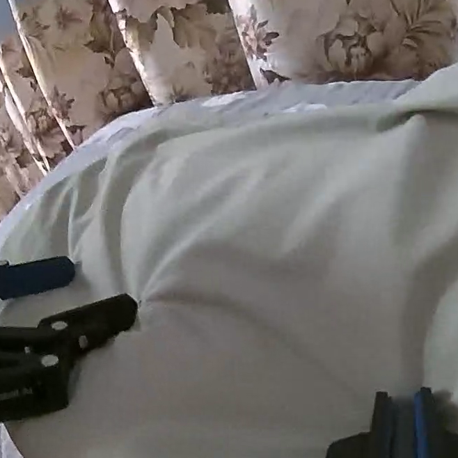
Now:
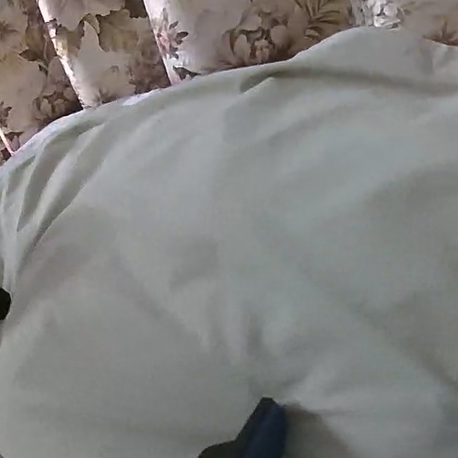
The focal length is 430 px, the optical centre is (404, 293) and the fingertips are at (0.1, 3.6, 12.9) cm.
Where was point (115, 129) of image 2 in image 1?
[220, 143]
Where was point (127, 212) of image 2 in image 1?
[254, 241]
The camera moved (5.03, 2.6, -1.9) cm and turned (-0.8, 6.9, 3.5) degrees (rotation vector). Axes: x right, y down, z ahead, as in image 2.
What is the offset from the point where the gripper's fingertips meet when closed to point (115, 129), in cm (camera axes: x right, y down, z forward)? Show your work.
In image 1: (220, 143)
Lens distortion: too large to triangulate
Depth by eye ≈ 18.4 cm
Right of the camera ≈ -15.9 cm
Down from the camera ≈ -9.0 cm
Offset = (right, down, depth) - fingertips = (-15.9, -9.0, 18.4) - (0.1, 3.6, 12.9) = (-16.0, -12.6, 5.5) cm
Would the fingertips close on that exact spot? no
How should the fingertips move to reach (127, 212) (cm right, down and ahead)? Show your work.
In image 1: (254, 241)
Lens distortion: too large to triangulate
Depth by eye ≈ 14.3 cm
Right of the camera ≈ -11.0 cm
Down from the camera ≈ -3.2 cm
Offset = (right, down, depth) - fingertips = (-11.0, -3.2, 14.3) - (0.1, 3.6, 12.9) = (-11.1, -6.8, 1.4) cm
Would the fingertips close on that exact spot? no
